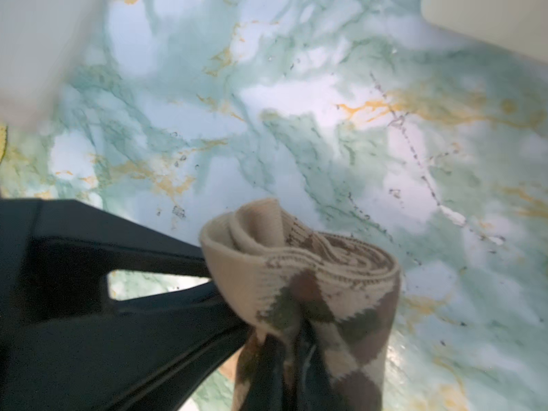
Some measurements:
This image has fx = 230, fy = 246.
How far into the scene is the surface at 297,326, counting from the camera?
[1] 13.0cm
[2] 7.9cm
2
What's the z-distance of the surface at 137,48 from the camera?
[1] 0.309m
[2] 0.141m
2
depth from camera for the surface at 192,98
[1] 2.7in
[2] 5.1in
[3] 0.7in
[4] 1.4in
2
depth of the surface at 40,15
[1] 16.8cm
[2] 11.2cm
1
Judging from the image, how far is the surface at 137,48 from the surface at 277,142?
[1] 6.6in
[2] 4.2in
2
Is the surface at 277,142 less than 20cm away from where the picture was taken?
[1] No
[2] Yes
2
